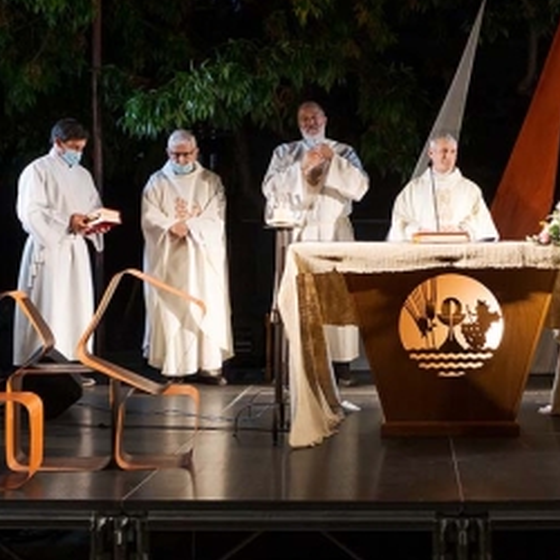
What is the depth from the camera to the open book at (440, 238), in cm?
644.3
